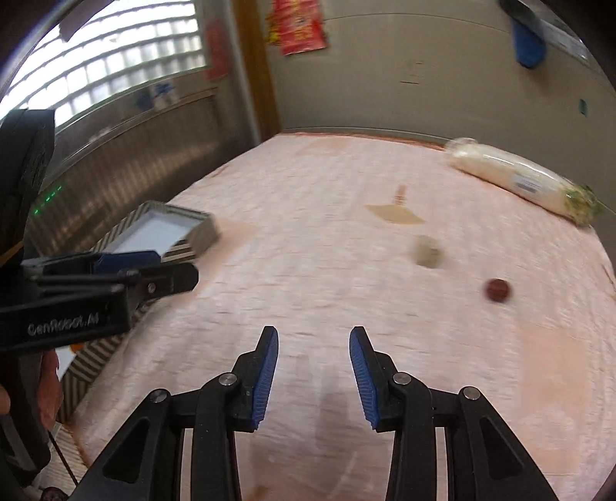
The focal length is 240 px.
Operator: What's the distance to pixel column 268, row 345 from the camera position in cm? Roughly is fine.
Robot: Somewhere near 10cm.
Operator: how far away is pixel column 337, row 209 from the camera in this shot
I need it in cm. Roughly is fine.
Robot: It's about 29cm away.
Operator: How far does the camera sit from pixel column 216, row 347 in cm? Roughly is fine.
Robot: Approximately 18cm.
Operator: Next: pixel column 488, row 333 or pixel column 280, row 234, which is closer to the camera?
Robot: Pixel column 488, row 333, I think.
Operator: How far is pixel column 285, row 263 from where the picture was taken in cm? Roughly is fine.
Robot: Its depth is about 23cm.
